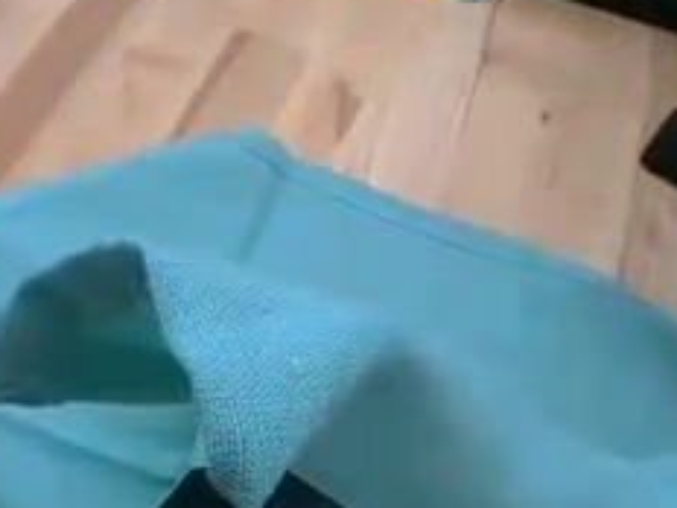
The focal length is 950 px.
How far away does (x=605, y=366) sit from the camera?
42.2cm

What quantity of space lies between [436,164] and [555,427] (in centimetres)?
15.8

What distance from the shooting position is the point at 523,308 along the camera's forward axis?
43.5cm

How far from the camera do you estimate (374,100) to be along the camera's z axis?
516 millimetres

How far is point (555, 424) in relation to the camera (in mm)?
393

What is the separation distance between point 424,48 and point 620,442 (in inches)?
9.96

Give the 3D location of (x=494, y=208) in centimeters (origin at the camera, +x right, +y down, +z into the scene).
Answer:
(7.2, -2.0, 48.2)

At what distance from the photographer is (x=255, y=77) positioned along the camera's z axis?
19.92 inches

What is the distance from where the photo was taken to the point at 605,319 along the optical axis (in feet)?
1.44

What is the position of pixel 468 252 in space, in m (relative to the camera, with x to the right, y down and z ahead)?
(0.056, 0.000, 0.451)

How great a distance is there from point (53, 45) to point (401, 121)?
18.4cm

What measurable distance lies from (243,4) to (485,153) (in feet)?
0.52

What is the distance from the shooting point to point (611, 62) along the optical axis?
1.906ft

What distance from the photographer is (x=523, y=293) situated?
0.44 meters

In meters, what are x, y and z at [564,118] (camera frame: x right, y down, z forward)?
(0.115, -0.070, 0.540)

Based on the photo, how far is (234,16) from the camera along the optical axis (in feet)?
1.76
